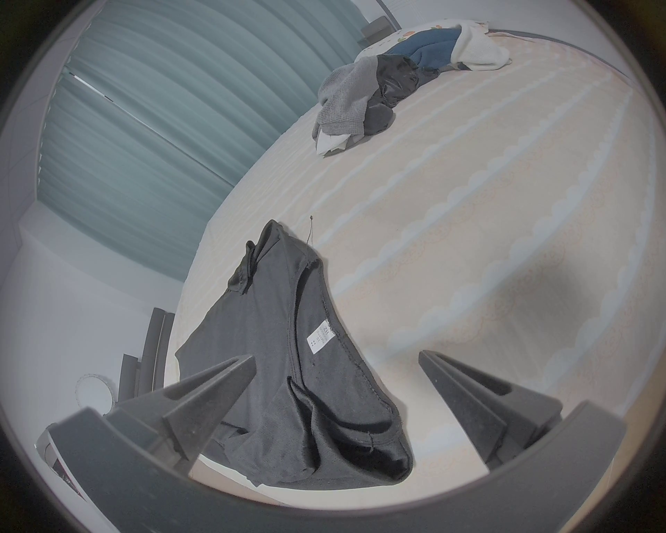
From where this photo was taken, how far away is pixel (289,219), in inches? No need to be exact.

13 in

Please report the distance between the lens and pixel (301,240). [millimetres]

261 mm

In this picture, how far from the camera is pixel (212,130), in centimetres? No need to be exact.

99 cm

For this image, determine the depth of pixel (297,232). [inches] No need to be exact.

11 in

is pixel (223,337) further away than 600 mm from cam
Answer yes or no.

No

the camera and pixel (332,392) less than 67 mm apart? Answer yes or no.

No

